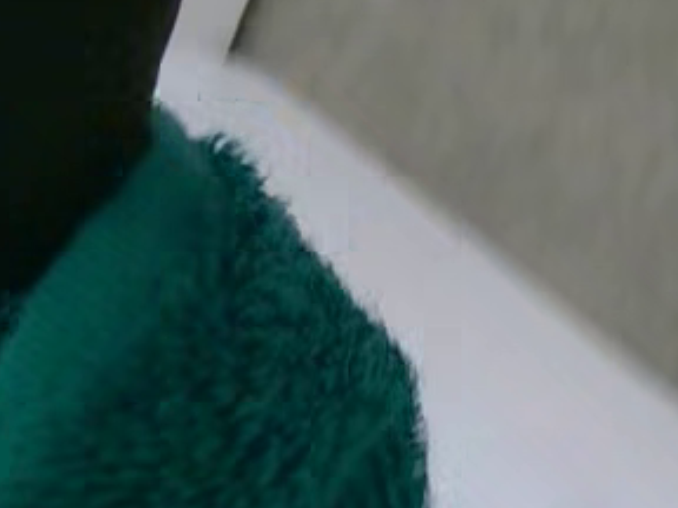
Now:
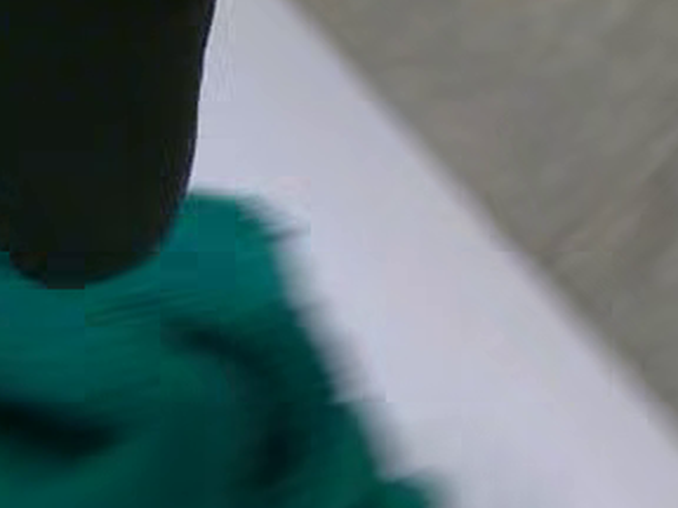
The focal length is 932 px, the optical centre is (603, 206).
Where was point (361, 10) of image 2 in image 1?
[464, 174]
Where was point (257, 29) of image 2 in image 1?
[379, 216]
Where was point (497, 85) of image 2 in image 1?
[601, 222]
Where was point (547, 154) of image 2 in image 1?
[659, 277]
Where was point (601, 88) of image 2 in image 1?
out of view
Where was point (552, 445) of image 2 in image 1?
out of view
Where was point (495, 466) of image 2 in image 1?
out of view
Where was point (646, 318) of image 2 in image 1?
out of view
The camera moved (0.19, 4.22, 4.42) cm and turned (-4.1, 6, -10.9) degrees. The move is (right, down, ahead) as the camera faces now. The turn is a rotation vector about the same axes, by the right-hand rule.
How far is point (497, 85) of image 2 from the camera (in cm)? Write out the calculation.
Same point in image 1: (601, 222)
Lens distortion: small
With the camera's turn undone = (601, 222) rotated by (4.1, -6, 10.9) degrees = (507, 146)
Parallax in y = 146 - 85 = 61 px
Pixels from centre = 146 - 206 = -60 px
Depth = (focal length · move down - pixels from centre · move ahead) / parallax = (932 · 4.22 - (-60) · 4.42) / 61 = (3933.04 - (-265.2)) / 61 = 4198.24 / 61 = 68.8 cm
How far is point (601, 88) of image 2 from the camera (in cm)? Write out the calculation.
Same point in image 1: out of view, so can't triangulate
Depth ≈ 65.5 cm
